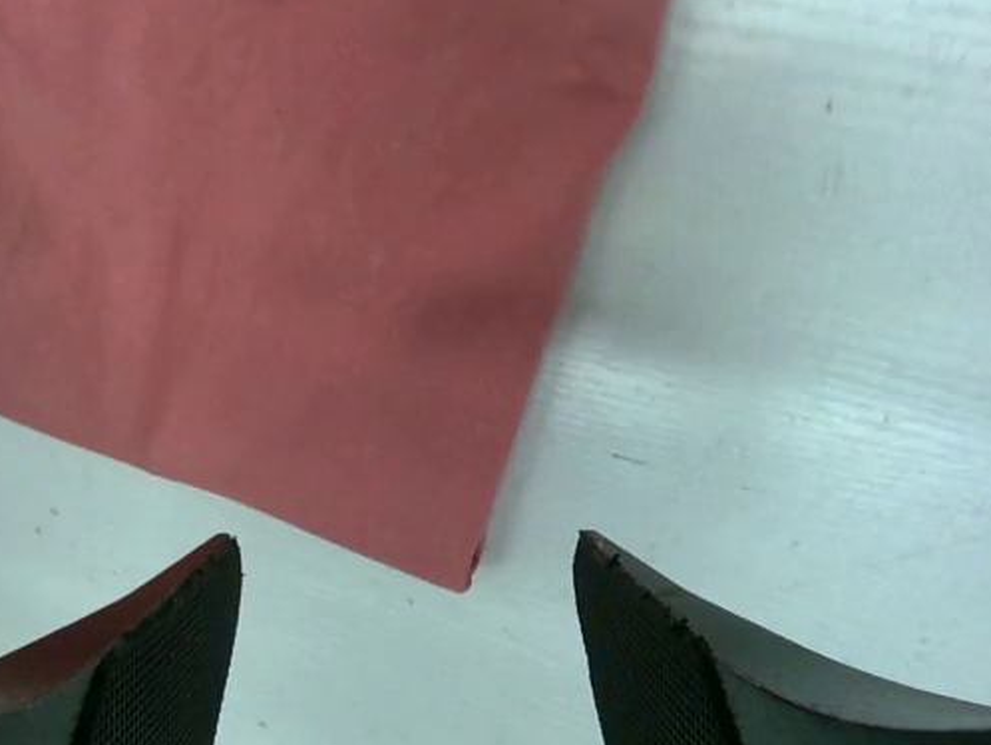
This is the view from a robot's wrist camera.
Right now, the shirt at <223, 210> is 129 millimeters from the gripper tips.
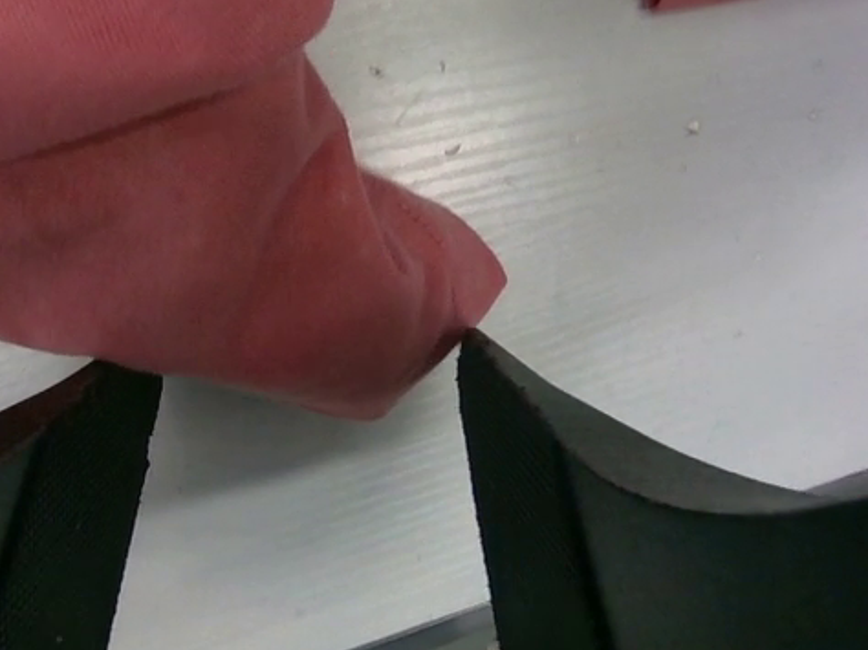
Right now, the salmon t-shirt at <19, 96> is 85 millimeters from the gripper tips.
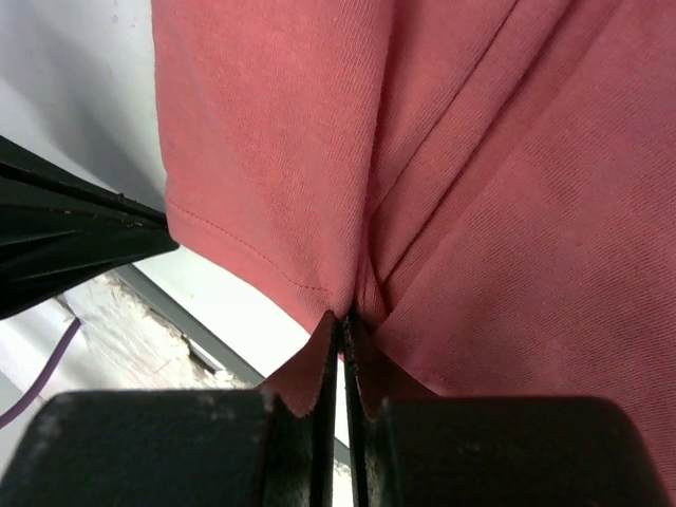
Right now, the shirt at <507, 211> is 73 millimeters from the gripper tips.
